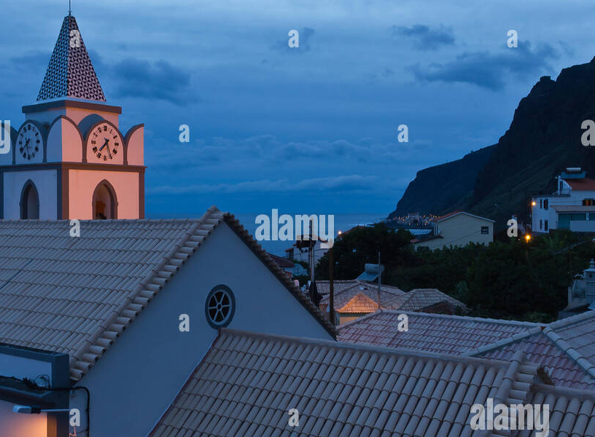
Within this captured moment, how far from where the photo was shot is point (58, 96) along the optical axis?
62.6 ft

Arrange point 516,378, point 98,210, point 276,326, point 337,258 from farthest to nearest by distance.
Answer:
point 337,258, point 98,210, point 276,326, point 516,378

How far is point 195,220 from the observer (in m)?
12.9

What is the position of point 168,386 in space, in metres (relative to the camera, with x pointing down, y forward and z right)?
(2.80, 11.72, -2.15)

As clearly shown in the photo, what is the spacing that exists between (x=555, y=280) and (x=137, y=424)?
39542 mm

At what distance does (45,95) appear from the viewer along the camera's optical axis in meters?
19.6

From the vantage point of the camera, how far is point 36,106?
1945 cm

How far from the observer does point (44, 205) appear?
59.6 feet

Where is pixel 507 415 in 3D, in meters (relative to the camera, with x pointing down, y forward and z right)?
(2.57, 9.17, 2.74)

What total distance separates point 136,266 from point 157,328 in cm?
132

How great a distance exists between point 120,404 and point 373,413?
3916 mm

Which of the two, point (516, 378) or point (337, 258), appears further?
point (337, 258)

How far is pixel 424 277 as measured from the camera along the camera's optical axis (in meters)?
59.9

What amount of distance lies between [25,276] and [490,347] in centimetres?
1123

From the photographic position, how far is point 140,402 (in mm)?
11219

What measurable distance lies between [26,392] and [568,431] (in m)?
7.47

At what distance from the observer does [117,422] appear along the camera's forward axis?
10.8 m

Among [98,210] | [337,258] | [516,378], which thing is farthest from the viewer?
[337,258]

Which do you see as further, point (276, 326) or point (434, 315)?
point (434, 315)

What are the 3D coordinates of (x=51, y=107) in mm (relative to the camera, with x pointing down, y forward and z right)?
(-2922, 19053, -6497)

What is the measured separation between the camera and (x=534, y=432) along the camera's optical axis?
9.04 meters

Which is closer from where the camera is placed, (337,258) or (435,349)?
(435,349)

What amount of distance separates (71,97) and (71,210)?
126 inches
